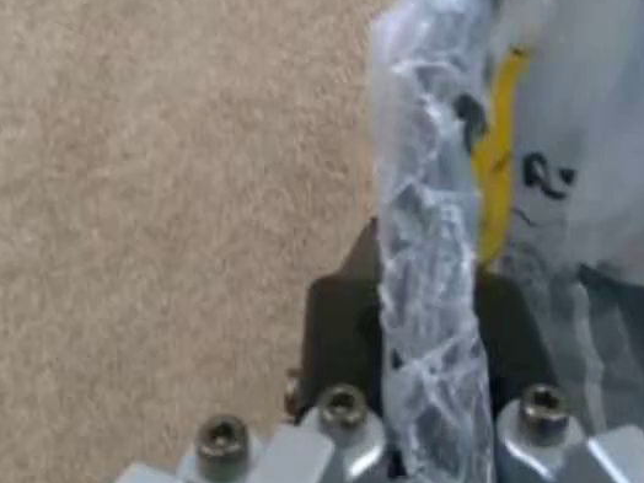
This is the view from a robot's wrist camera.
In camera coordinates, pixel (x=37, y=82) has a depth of 37.3 cm.
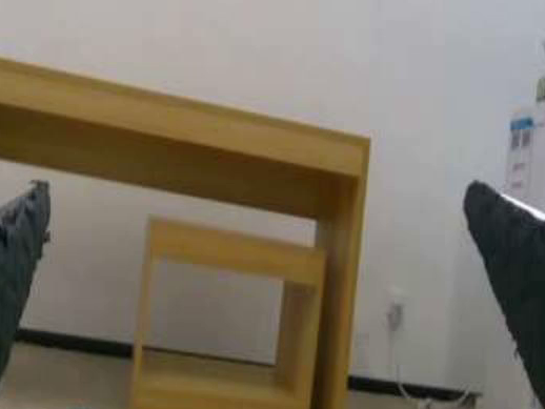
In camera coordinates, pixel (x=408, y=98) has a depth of 235.9 cm.
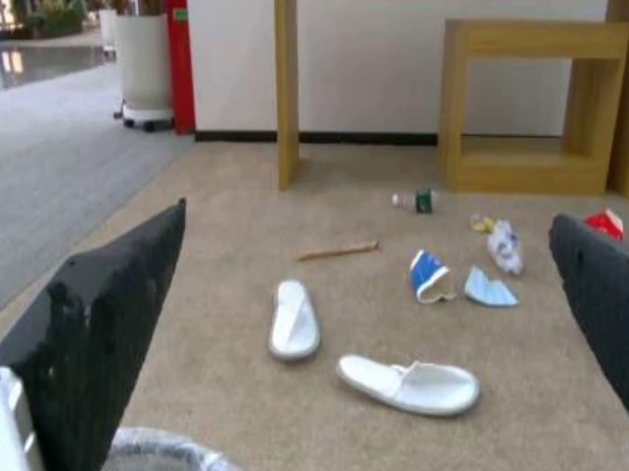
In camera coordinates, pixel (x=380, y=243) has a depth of 130.4 cm.
